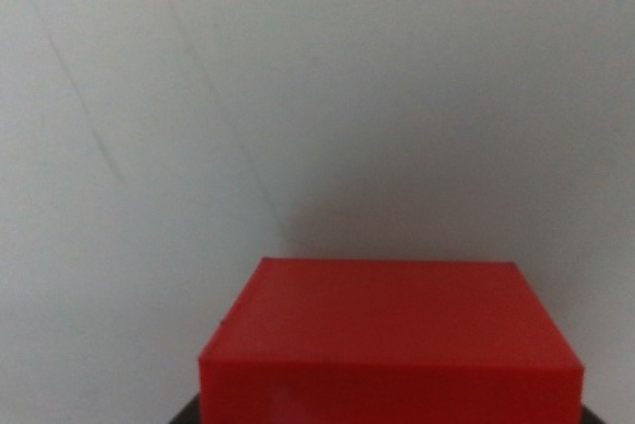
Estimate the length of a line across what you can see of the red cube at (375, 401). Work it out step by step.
Physical span ≈ 5.2 cm
Edge pixels: (201, 401), (579, 401)
Span in pixels = 579 - 201 = 378 px
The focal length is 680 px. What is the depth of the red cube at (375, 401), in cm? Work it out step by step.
Distance from the camera = focal length * physical span / span in pixels = 680 * 5.2 / 378 = 9.4 cm
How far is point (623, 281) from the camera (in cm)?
13.9
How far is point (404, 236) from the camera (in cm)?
13.9
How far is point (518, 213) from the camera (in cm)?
13.6
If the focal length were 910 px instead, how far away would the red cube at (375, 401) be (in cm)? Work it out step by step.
Distance from the camera = focal length * physical span / span in pixels = 910 * 5.2 / 378 = 12.5 cm
